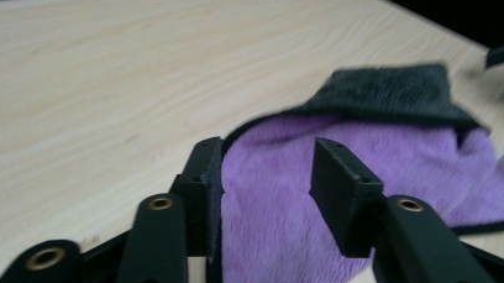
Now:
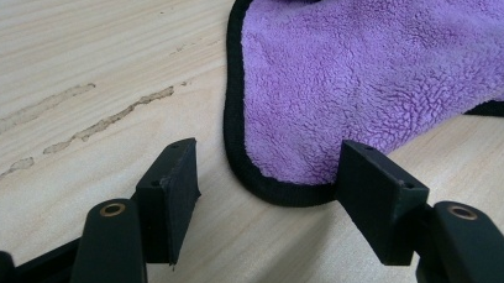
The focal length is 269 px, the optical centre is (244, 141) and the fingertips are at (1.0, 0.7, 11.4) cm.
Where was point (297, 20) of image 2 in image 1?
[262, 165]
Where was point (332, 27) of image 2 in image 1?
[290, 171]
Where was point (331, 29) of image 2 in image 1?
[289, 172]
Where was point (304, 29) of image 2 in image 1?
[268, 173]
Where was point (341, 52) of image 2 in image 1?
[296, 195]
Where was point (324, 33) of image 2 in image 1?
[283, 177]
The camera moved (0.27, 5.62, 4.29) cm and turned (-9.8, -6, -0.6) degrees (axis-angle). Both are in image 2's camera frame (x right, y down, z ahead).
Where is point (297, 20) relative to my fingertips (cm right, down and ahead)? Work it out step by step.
In image 1: (262, 165)
Lens distortion: small
Without the rotation = (262, 165) rotated by (9.8, 6, 0.6) degrees = (291, 119)
Shift in y = 119 - 20 = 99 px
Pixels from centre = 119 - 141 = -22 px
Depth = (focal length × move down - pixels from centre × move ahead) / shift = (269 × 5.62 - (-22) × 4.29) / 99 = (1511.78 - (-94.38)) / 99 = 1606.16 / 99 = 16.2 cm
Right of the camera = (x - centre x) × depth / focal length = (297 - 244) × 16.2 / 269 = 3.2 cm
Down from the camera = (y - centre y) × depth / focal length = (20 - 141) × 16.2 / 269 = -7.3 cm
Offset = (right, down, depth) - fingertips = (3.2, -7.3, 16.2) - (1.0, 0.7, 11.4) = (2.2, -8.0, 4.8) cm
Between the fingers? no
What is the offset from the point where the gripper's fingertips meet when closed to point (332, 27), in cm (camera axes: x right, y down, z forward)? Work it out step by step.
In image 1: (290, 171)
Lens distortion: small
Without the rotation = (290, 171) rotated by (9.8, 6, 0.6) degrees = (319, 126)
Shift in y = 126 - 27 = 99 px
Pixels from centre = 126 - 141 = -15 px
Depth = (focal length × move down - pixels from centre × move ahead) / shift = (269 × 5.62 - (-15) × 4.29) / 99 = (1511.78 - (-64.35)) / 99 = 1576.13 / 99 = 15.9 cm
Right of the camera = (x - centre x) × depth / focal length = (332 - 244) × 15.9 / 269 = 5.2 cm
Down from the camera = (y - centre y) × depth / focal length = (27 - 141) × 15.9 / 269 = -6.7 cm
Offset = (right, down, depth) - fingertips = (5.2, -6.7, 15.9) - (1.0, 0.7, 11.4) = (4.2, -7.4, 4.5) cm
Between the fingers? no
